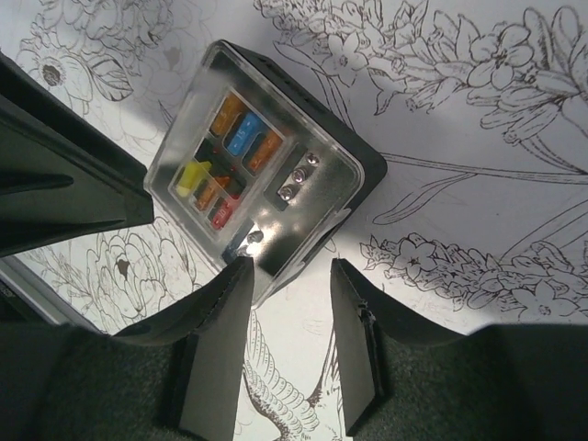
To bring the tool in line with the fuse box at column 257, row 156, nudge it left.
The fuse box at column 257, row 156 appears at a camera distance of 149 millimeters.
